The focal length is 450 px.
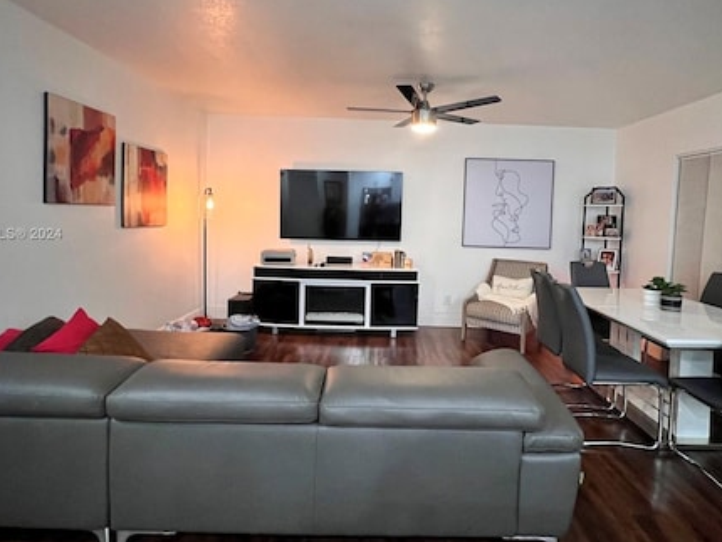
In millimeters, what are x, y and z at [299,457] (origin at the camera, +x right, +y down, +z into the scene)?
(-214, 665, 1720)

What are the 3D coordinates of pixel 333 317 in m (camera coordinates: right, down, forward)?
(-0.29, 0.51, 5.22)

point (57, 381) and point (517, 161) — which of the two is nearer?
point (57, 381)

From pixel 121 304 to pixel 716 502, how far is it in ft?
13.5

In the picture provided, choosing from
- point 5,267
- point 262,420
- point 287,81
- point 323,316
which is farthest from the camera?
point 323,316

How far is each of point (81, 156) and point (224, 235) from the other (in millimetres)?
2477

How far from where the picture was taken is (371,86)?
3.84 metres

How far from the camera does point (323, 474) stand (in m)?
1.73

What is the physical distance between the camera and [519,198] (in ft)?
17.7

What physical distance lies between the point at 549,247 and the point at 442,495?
444 centimetres

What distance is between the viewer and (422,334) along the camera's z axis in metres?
5.28

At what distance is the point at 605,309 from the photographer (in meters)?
3.07

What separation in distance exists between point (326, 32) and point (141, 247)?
8.35 feet

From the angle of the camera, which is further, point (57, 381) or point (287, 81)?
point (287, 81)

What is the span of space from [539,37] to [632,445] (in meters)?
2.56

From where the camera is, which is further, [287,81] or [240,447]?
[287,81]

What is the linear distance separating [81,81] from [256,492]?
299 cm

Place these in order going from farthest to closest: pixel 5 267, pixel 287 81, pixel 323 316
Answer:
pixel 323 316
pixel 287 81
pixel 5 267

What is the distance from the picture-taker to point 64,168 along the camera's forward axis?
9.93 ft

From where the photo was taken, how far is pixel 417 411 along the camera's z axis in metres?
1.66

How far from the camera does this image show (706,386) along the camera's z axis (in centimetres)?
247

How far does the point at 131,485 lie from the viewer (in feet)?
5.77

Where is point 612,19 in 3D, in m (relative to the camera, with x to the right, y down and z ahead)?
(1.39, -1.39, 2.32)
